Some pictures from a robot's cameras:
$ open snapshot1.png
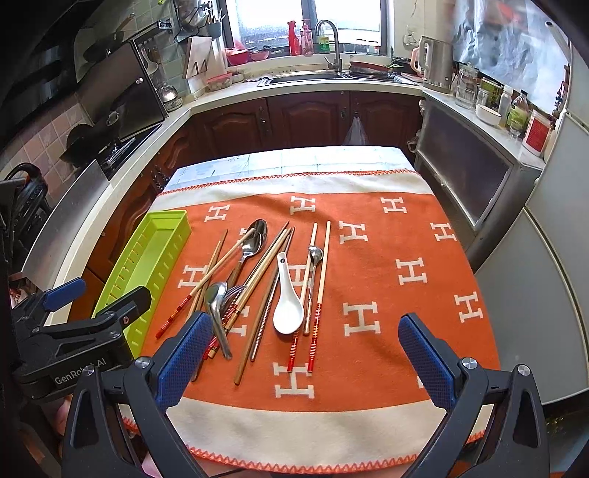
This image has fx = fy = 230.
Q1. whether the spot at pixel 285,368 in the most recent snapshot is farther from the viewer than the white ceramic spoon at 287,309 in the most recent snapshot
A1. no

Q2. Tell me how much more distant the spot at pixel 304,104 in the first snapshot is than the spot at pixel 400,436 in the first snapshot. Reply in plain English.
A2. The range offset of the spot at pixel 304,104 in the first snapshot beyond the spot at pixel 400,436 in the first snapshot is 0.649 m.

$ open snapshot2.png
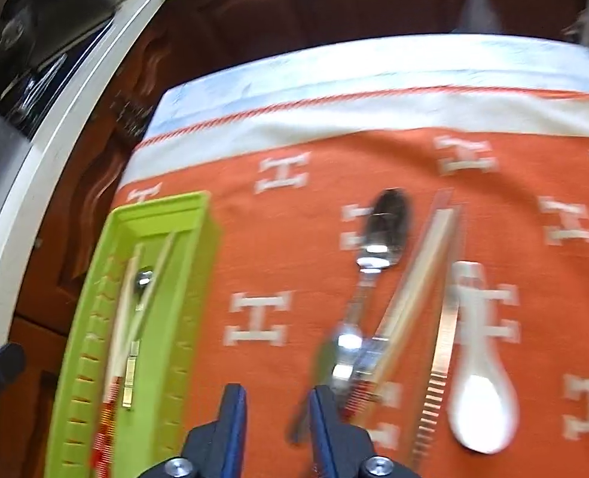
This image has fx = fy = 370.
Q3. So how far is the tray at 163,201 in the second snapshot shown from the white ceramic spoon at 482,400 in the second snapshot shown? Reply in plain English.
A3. Measured point to point, the tray at 163,201 in the second snapshot shown and the white ceramic spoon at 482,400 in the second snapshot shown are 0.309 m apart.

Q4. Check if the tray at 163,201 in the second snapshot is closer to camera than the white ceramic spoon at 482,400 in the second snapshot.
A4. no

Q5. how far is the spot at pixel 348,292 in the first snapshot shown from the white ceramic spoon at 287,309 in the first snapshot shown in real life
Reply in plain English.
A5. The direct distance between the white ceramic spoon at 287,309 in the first snapshot shown and the spot at pixel 348,292 in the first snapshot shown works out to 0.084 m.

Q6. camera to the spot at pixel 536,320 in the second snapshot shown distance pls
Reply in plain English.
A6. The camera is separated from the spot at pixel 536,320 in the second snapshot shown by 0.216 m.

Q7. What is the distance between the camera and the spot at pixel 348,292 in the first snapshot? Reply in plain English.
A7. The camera sees the spot at pixel 348,292 in the first snapshot at a depth of 0.299 m.

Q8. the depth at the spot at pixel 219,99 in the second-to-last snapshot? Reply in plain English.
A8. Along the camera's viewing axis, the spot at pixel 219,99 in the second-to-last snapshot is 0.771 m out.

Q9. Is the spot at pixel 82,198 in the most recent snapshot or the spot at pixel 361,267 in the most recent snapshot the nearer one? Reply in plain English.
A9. Looking at the spot at pixel 82,198 in the most recent snapshot and the spot at pixel 361,267 in the most recent snapshot, the camera sits closer to the spot at pixel 361,267 in the most recent snapshot.

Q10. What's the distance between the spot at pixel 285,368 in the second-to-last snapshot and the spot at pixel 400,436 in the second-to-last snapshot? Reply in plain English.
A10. As the crow flies, the spot at pixel 285,368 in the second-to-last snapshot to the spot at pixel 400,436 in the second-to-last snapshot is 0.163 m.

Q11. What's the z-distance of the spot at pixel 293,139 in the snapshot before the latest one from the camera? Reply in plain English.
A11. The camera sees the spot at pixel 293,139 in the snapshot before the latest one at a depth of 0.955 m.

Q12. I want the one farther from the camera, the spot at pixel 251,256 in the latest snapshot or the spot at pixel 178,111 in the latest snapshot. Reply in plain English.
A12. For the spot at pixel 251,256 in the latest snapshot versus the spot at pixel 178,111 in the latest snapshot, the deeper object is the spot at pixel 178,111 in the latest snapshot.

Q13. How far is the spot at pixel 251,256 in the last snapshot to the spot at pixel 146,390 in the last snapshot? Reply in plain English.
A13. Taking depth into account, the spot at pixel 251,256 in the last snapshot and the spot at pixel 146,390 in the last snapshot are 0.147 m apart.

